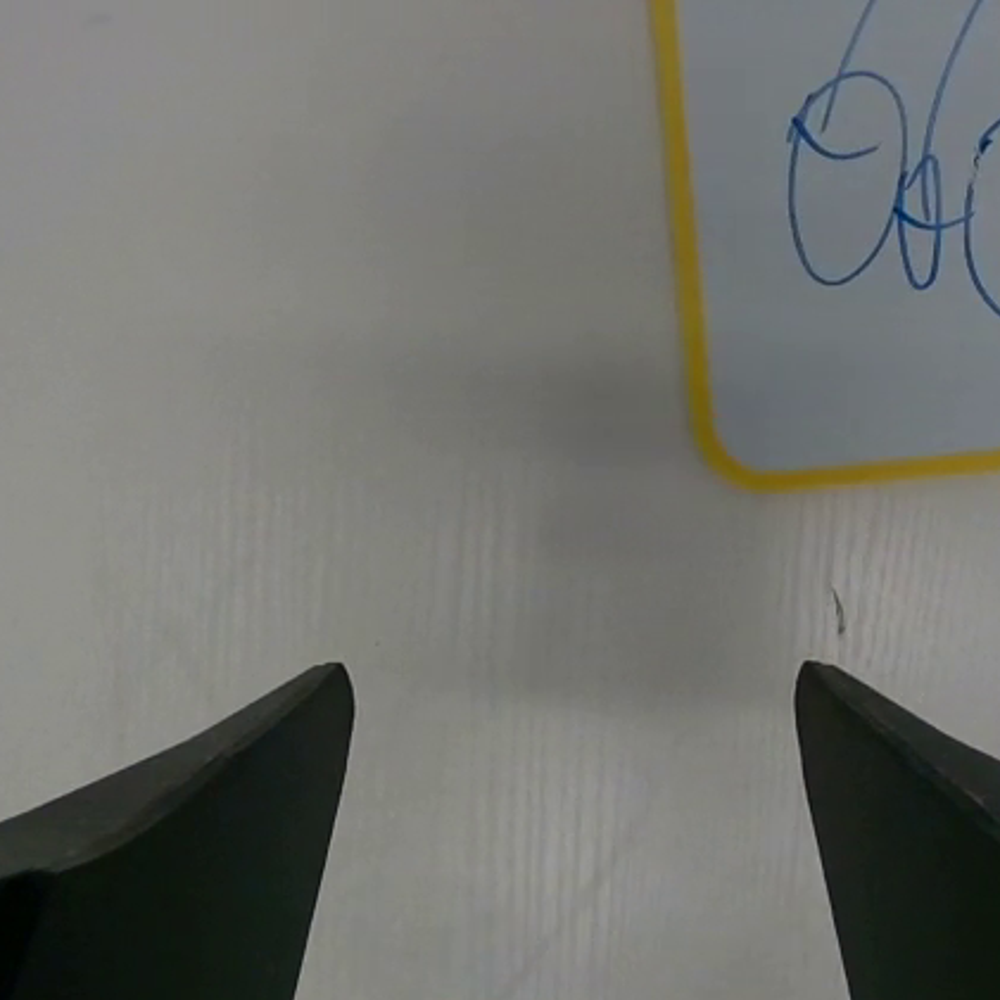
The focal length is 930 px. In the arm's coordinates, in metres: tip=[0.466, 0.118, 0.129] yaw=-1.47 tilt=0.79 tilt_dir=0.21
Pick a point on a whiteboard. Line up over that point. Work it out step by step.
Whiteboard: at (989, 231)
Going straight down, the gripper lands at: (616, 604)
Gap right in the picture ≈ 0.097 m
Gap up in the picture ≈ 0.100 m
Picture right, in the arm's axes = (cos(yaw), sin(yaw)) = (cos(-1.47), sin(-1.47)) = (0.101, -0.995)
Picture up, in the arm's axes = (-sin(yaw), cos(yaw)) = (0.995, 0.101)
Move = gap right × picture right + gap up × picture up = 0.097 × (0.101, -0.995) + 0.100 × (0.995, 0.101) = (0.109, -0.086) m
Goal = tip + move = (0.466, 0.118) + (0.109, -0.086) = (0.575, 0.032) m
Distance to move = √(0.109² + (-0.086)²) = 0.139 m
Lined up before the move (within 0.02 m)? 0.139 ≥ 0.02, so no
